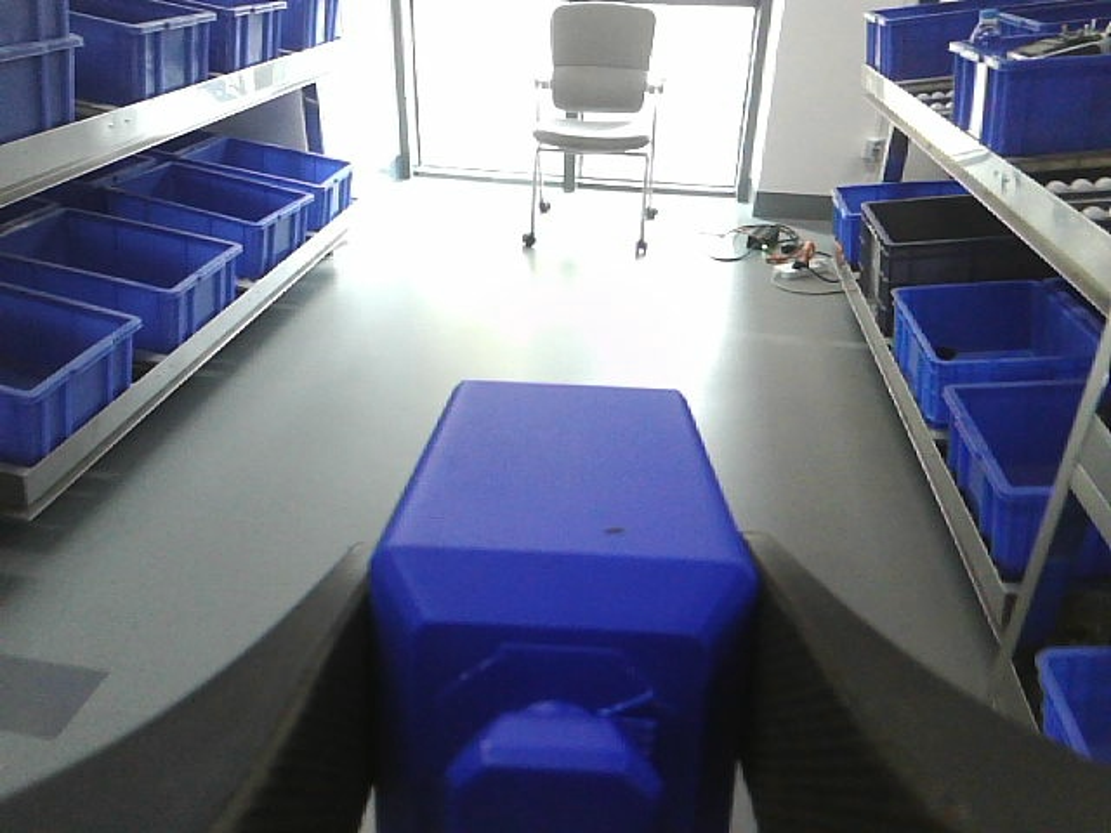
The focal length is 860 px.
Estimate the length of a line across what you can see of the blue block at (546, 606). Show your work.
Real span ≈ 4.4 cm
Edge pixels: (372, 606), (756, 606)
Apparent span = 756 − 372 = 384 px
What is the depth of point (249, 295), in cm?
232.9
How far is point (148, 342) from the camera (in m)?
1.948
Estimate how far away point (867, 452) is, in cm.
208.5
